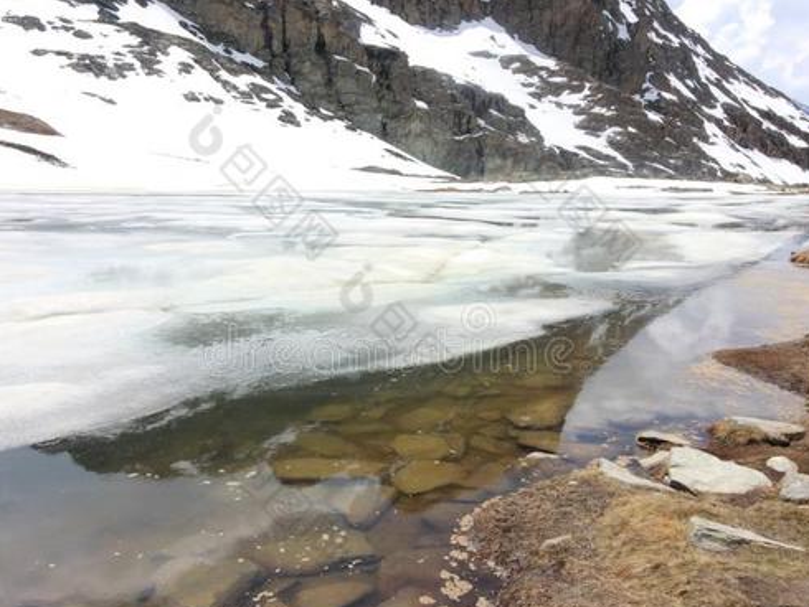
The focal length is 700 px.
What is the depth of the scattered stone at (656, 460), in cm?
569.1
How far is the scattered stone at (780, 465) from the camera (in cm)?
561.7
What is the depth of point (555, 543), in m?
4.387
